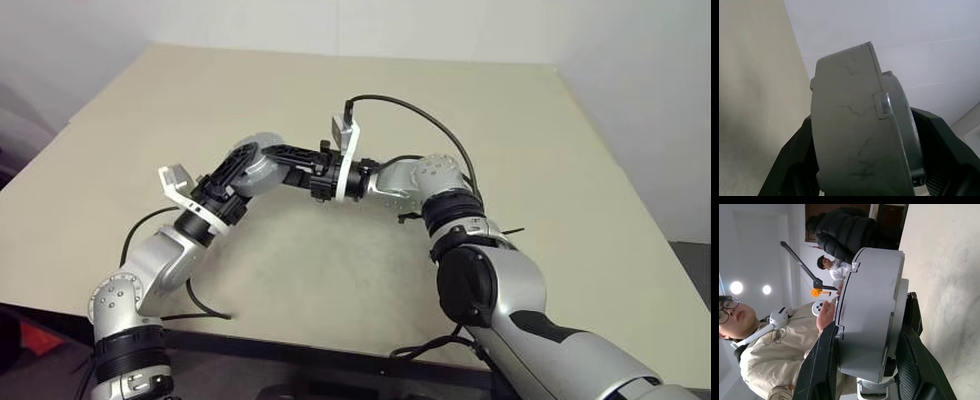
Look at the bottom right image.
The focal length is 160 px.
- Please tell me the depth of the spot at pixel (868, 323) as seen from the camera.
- 7.5 cm.
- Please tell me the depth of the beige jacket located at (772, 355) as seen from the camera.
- 68.6 cm.
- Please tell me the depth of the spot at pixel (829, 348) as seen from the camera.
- 7.1 cm.
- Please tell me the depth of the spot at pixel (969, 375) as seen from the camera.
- 20.7 cm.
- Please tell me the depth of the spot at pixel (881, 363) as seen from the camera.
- 7.8 cm.
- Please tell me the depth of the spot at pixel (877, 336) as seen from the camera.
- 7.5 cm.
